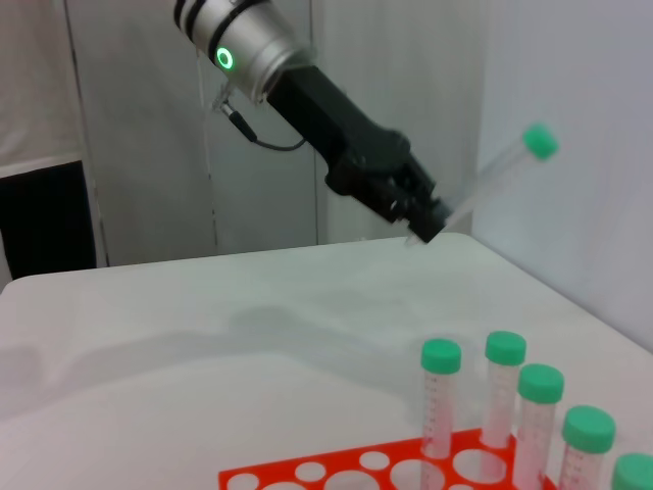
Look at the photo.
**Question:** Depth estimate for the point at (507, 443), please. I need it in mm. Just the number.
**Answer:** 339

